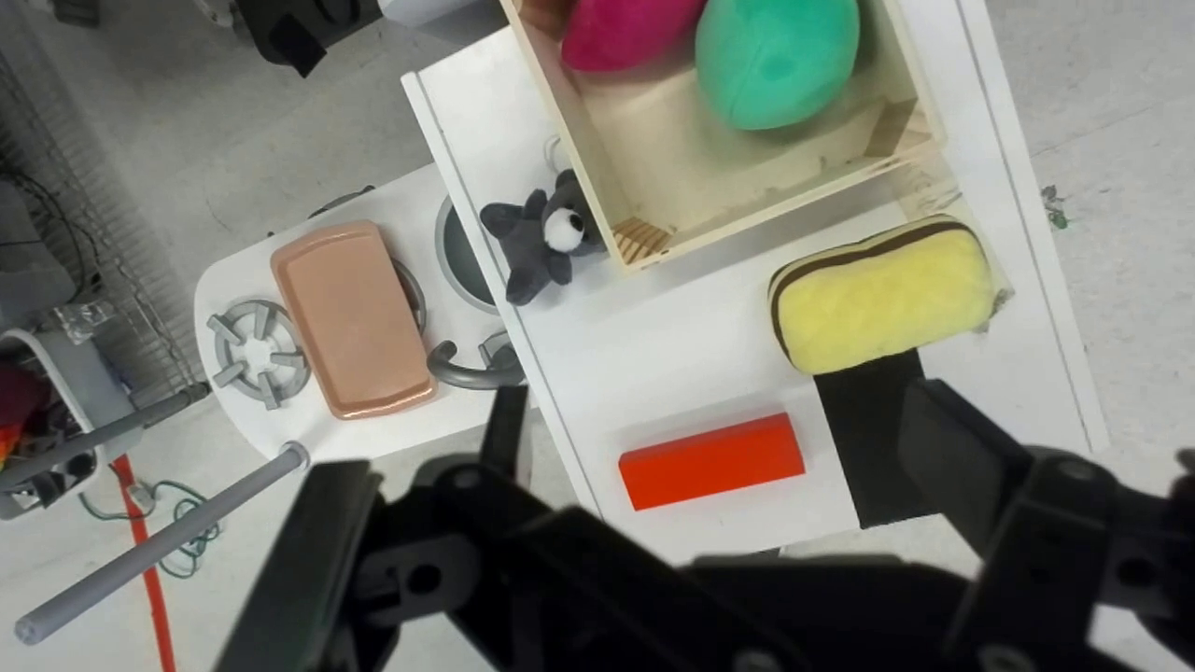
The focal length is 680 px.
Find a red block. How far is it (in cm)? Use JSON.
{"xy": [714, 462], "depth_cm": 35.2}
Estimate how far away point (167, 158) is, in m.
1.359
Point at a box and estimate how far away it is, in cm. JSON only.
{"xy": [691, 177], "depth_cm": 33.1}
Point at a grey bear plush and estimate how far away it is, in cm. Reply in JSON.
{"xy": [546, 237], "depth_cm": 31.9}
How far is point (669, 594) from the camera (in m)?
0.080
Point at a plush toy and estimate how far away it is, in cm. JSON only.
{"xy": [882, 294], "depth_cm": 27.9}
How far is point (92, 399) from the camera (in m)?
1.257
